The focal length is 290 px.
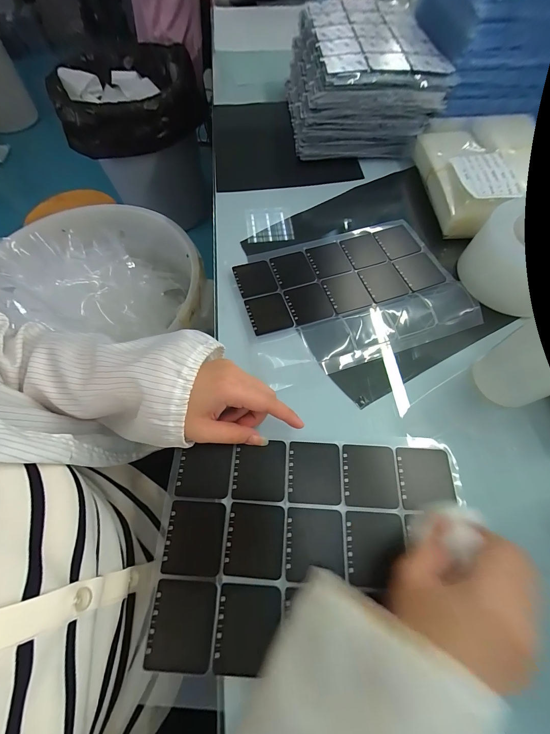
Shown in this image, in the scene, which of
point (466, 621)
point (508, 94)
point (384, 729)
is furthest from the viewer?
point (508, 94)

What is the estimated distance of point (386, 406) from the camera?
12.47 inches

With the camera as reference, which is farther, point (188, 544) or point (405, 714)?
point (188, 544)

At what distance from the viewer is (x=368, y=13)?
454mm

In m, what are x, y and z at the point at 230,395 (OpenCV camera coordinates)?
(-0.039, 0.025, 0.253)

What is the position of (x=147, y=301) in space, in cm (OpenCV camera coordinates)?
(-32.1, -16.6, 71.7)

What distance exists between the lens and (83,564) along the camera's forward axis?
0.746 ft

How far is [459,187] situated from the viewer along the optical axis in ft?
1.241

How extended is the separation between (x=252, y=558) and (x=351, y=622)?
9.0cm

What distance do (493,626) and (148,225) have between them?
91.0 centimetres

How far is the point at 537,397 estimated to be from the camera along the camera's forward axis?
0.286 metres

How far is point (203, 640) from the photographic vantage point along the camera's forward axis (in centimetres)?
22.8

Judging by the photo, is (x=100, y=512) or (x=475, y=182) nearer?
(x=100, y=512)

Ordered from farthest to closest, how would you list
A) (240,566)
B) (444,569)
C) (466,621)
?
(240,566)
(444,569)
(466,621)

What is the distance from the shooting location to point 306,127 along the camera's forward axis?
0.436 meters

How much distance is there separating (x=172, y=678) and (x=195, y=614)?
149 mm

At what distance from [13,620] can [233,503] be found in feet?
0.499

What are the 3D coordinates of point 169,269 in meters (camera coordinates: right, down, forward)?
(-0.305, -0.284, 0.826)

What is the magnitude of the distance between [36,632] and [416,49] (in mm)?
751

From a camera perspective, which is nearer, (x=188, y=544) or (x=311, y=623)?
(x=311, y=623)

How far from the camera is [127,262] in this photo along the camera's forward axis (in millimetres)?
691

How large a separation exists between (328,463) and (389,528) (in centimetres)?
7.4

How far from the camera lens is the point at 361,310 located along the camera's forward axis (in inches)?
14.14
